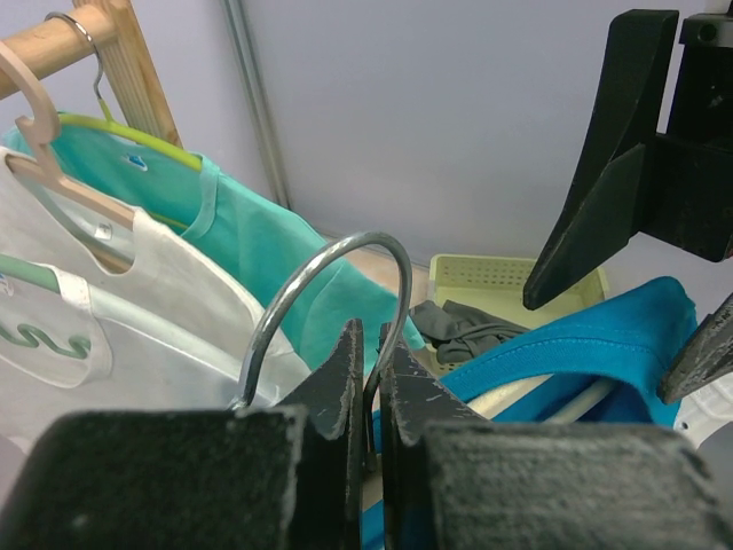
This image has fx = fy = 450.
Along the optical axis, the spot at 443,213 is offset behind the spot at 584,88 by 25.8cm.
Looking through the camera, the spot at 328,415 is about 7.6cm away.
Between the spot at 213,240 and the spot at 121,389, the one lying at greater depth is the spot at 213,240.
Between the spot at 247,132 and the spot at 33,91, the one that comes first in depth is the spot at 33,91.
Measured in 3D, the distance from the spot at 213,240 to the spot at 247,132 is 57.0cm.
